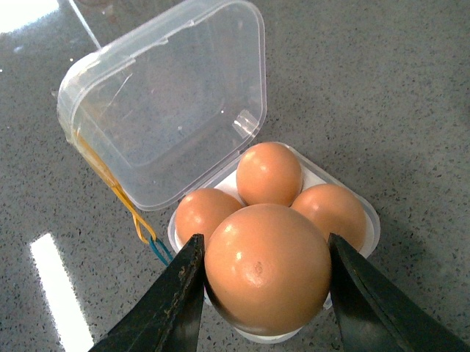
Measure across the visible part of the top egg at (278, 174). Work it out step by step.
True size ≈ 4.0 cm
Edges: (236, 174), (302, 174)
Apparent size = 302 - 236 = 66 px
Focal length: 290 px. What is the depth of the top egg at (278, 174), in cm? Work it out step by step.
Distance from the camera = focal length × true size / apparent size = 290 × 4.0 / 66 = 17.6 cm
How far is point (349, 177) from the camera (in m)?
0.219
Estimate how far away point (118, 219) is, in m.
0.239
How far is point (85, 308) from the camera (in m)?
0.202
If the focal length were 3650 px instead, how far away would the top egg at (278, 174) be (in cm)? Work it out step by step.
Distance from the camera = focal length × true size / apparent size = 3650 × 4.0 / 66 = 221.2 cm
